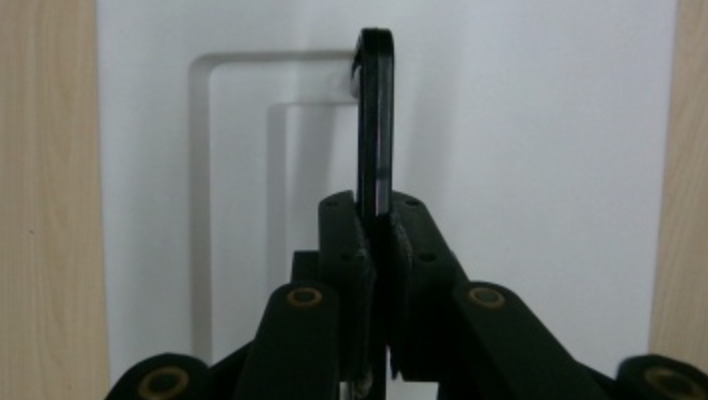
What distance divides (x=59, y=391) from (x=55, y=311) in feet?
0.22

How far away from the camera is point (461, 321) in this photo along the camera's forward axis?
7.2 centimetres

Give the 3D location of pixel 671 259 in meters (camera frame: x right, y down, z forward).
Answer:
(0.205, 0.038, 0.291)

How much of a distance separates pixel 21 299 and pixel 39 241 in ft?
0.17

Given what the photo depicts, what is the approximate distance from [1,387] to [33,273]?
0.349 feet

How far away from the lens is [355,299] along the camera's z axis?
8.1cm

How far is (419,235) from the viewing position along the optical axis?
0.09m

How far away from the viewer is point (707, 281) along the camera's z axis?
29.1 centimetres

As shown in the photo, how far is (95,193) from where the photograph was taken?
1.044ft

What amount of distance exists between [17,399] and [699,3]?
1.875 feet

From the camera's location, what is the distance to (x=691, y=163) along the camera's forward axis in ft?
0.93

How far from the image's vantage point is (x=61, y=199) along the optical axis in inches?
12.63

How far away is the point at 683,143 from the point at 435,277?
0.28 m

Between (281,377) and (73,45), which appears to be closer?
(281,377)

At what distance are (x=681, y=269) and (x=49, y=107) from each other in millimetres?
457

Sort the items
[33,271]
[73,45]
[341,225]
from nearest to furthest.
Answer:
[341,225] → [73,45] → [33,271]

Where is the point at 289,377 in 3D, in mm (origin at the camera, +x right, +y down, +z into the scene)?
(-9, 23, 57)

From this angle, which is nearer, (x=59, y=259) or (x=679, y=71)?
(x=679, y=71)

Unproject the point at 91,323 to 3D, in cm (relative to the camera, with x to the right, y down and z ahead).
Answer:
(-20.8, 9.7, 33.0)

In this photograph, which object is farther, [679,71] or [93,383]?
[93,383]

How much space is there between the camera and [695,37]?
0.908ft

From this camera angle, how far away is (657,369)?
0.06 m

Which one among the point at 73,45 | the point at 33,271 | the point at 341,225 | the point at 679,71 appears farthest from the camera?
the point at 33,271
